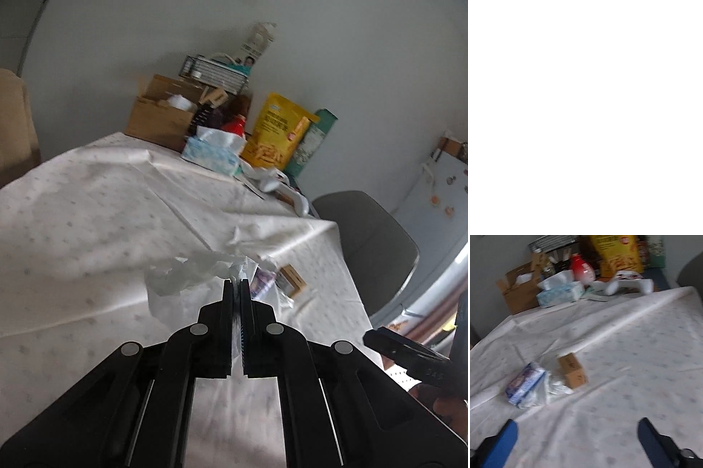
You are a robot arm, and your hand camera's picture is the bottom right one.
[request] Could you estimate how far the crumpled white wrapper seen at (553, 389) is from the camera?
[reply] 9.6in
[request] Work out how far the yellow snack bag seen at (616, 244) is from the pale patterned cloth seen at (631, 349).
[reply] 21.7in
[request] Okay, and how long is the small brown box seen at (573, 370)?
[reply] 2.1in
[request] What's the distance to the white game controller seen at (629, 285) from the camera position?
[reply] 16.9in
[request] Need depth of the pale patterned cloth seen at (631, 349) from the camera.
[reply] 10.8in
